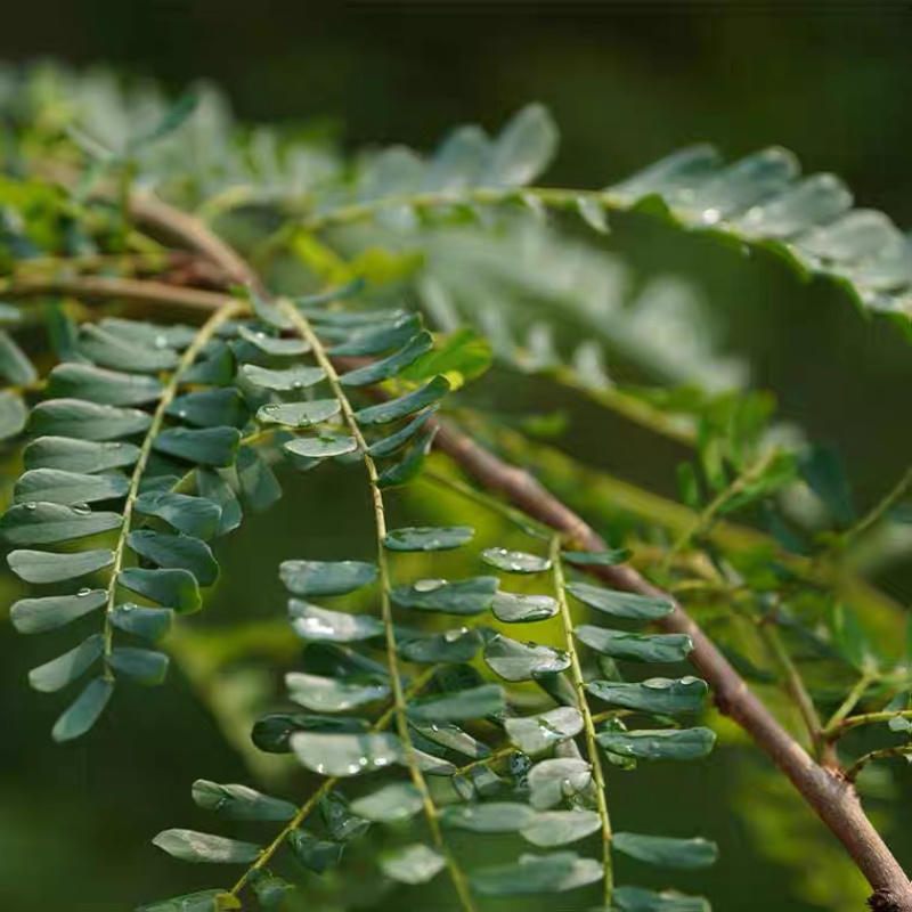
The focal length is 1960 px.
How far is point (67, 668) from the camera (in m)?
0.337
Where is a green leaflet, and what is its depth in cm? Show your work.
Position in the image: (537, 874)
Edge pixels: (470, 882), (601, 868)
Apparent size = √((601 - 470)² + (882 - 868)²) = 132 px
Actual size ≈ 2.1 cm
Depth = focal length × actual size / apparent size = 1960 × 2.1 / 132 = 31.2 cm
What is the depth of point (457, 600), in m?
0.336
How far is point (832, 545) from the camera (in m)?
0.446
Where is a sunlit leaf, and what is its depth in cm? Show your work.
Position in the image: (660, 743)
Edge pixels: (599, 742), (714, 743)
Apparent size = √((714 - 599)² + (743 - 742)²) = 115 px
Actual size ≈ 2.0 cm
Depth = focal length × actual size / apparent size = 1960 × 2.0 / 115 = 34.1 cm
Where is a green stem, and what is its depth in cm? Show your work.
Position in the image: (585, 716)
Edge pixels: (554, 538), (609, 908)
Apparent size = √((609 - 554)² + (908 - 538)²) = 374 px
Actual size ≈ 6.7 cm
Depth = focal length × actual size / apparent size = 1960 × 6.7 / 374 = 35.1 cm
